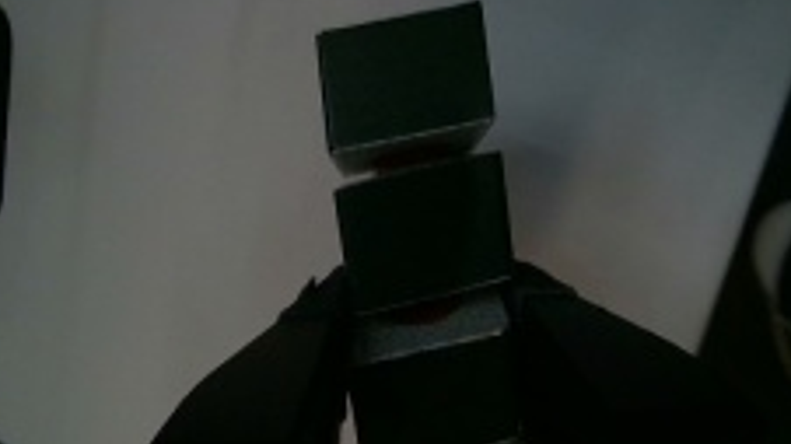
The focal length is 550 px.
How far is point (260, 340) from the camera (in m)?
0.100
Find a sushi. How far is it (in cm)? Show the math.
Pixel: (411, 110)
Endpoints: (323, 105), (488, 73)
Span in the image = √((488 - 323)² + (105 - 73)²) = 168 px
Physical span ≈ 3.4 cm
Distance = focal length · physical span / span in the image = 550 · 3.4 / 168 = 11.1 cm
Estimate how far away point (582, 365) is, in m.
0.088
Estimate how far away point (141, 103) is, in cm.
26.3
